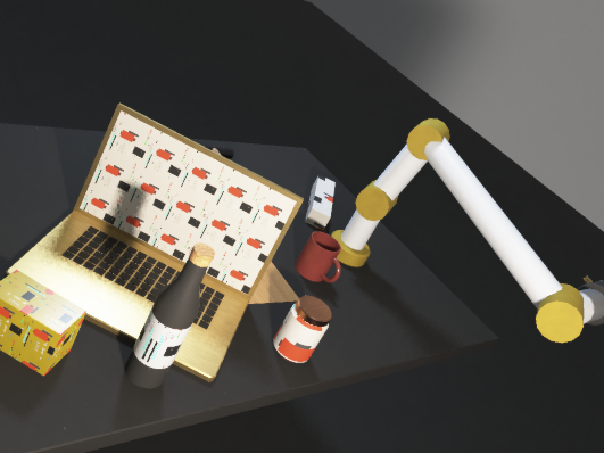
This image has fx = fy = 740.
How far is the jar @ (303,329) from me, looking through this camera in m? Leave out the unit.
1.23
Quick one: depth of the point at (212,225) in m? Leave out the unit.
1.30
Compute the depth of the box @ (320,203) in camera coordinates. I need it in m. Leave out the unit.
1.73
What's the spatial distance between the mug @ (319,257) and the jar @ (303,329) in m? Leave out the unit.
0.28
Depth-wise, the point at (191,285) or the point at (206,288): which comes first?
point at (191,285)
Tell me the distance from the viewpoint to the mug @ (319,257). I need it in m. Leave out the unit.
1.48
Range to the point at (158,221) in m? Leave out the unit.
1.30
